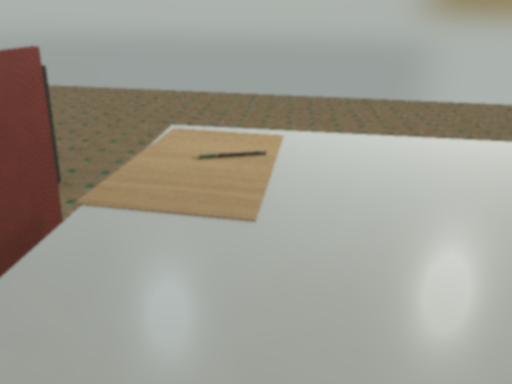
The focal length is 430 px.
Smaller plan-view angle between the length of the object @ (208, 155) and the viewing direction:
73°
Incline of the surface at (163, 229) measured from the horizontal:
0°
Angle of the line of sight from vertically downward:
67°
